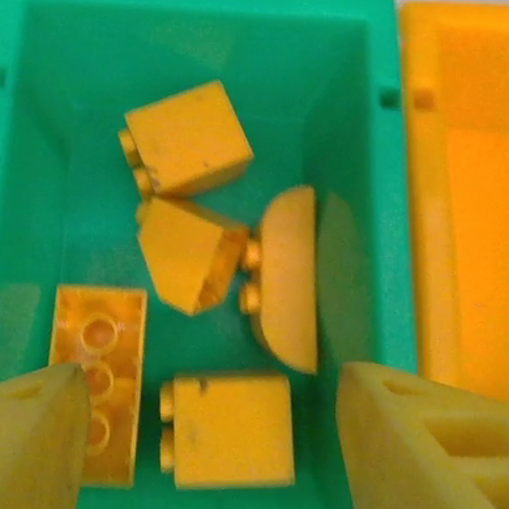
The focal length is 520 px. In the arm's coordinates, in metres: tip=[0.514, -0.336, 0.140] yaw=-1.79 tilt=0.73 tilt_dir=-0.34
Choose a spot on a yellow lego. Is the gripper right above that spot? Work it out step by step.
Yellow lego: pixel (227, 437)
Where the gripper would land: (187, 368)
Error right in the image ≈ 0.012 m
Error up in the image ≈ -0.021 m
Image right, in the arm's axes = (cos(yaw), sin(yaw)) = (cos(-1.79), sin(-1.79)) = (-0.217, -0.976)
Image up, in the arm's axes = (-sin(yaw), cos(yaw)) = (0.976, -0.217)
Move = error right * image right + error up * image up = 0.012 * (-0.217, -0.976) + (-0.021) * (0.976, -0.217) = (-0.023, -0.007) m
New position = tip + move = (0.514, -0.336) + (-0.023, -0.007) = (0.491, -0.343) m
Distance to move = sqrt((-0.023)^2 + (-0.007)^2) = 0.024 m
Lined up (within 0.02 m)? 0.024 >= 0.02, so no
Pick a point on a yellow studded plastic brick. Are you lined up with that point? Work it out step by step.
Yellow studded plastic brick: pixel (101, 320)
Where the gripper would land: (187, 368)
Error right in the image ≈ -0.030 m
Error up in the image ≈ 0.017 m
Image right, in the arm's axes = (cos(yaw), sin(yaw)) = (cos(-1.79), sin(-1.79)) = (-0.217, -0.976)
Image up, in the arm's axes = (-sin(yaw), cos(yaw)) = (0.976, -0.217)
Move = error right * image right + error up * image up = -0.030 * (-0.217, -0.976) + 0.017 * (0.976, -0.217) = (0.023, 0.026) m
New position = tip + move = (0.514, -0.336) + (0.023, 0.026) = (0.537, -0.310) m
Distance to move = sqrt(0.023^2 + 0.026^2) = 0.035 m
Lined up (within 0.02 m)? 0.035 >= 0.02, so no
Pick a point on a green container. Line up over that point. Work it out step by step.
Green container: pixel (82, 48)
Where the gripper would land: (187, 368)
Error right in the image ≈ -0.036 m
Error up in the image ≈ 0.102 m
Image right, in the arm's axes = (cos(yaw), sin(yaw)) = (cos(-1.79), sin(-1.79)) = (-0.217, -0.976)
Image up, in the arm's axes = (-sin(yaw), cos(yaw)) = (0.976, -0.217)
Move = error right * image right + error up * image up = -0.036 * (-0.217, -0.976) + 0.102 * (0.976, -0.217) = (0.107, 0.013) m
New position = tip + move = (0.514, -0.336) + (0.107, 0.013) = (0.621, -0.323) m
Distance to move = sqrt(0.107^2 + 0.013^2) = 0.108 m
Lined up before moving (within 0.02 m)? 0.108 >= 0.02, so no
